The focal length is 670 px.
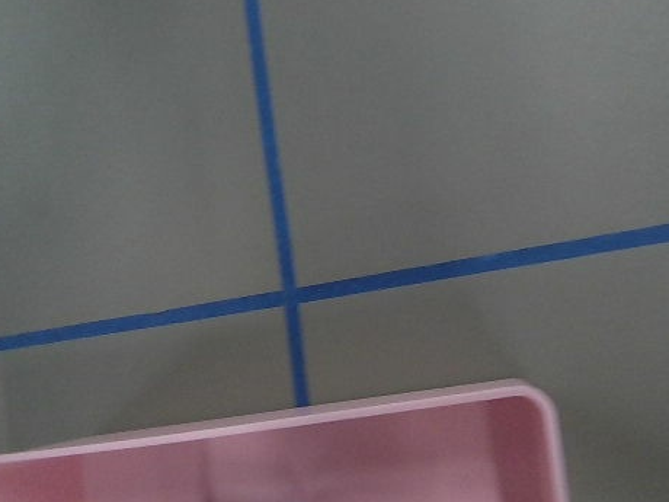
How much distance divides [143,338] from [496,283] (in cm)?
21.4

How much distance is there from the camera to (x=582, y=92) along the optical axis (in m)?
0.393

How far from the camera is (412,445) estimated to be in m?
0.369

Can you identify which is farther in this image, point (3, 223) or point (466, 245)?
point (3, 223)

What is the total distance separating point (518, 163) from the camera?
39.4cm

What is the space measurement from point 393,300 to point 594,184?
13.6 cm

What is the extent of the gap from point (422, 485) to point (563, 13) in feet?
0.936

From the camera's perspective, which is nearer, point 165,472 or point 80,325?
point 165,472

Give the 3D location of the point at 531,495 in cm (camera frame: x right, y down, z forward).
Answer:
(10.6, 13.1, 35.4)

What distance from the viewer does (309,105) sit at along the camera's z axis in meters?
0.411

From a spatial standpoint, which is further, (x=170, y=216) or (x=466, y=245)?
(x=170, y=216)

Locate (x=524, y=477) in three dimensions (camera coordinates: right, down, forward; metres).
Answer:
(0.103, 0.123, 0.357)

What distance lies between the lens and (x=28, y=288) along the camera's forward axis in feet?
1.377

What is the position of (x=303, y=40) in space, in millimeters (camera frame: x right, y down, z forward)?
(-19, -129, 415)

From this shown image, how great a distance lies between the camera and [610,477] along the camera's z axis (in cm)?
37.3

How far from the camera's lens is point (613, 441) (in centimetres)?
37.4

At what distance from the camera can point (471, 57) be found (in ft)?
1.322

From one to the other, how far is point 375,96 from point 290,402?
0.625 ft

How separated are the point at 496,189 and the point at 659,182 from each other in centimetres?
9.3

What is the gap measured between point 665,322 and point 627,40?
166mm

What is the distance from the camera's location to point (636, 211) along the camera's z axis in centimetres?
38.4
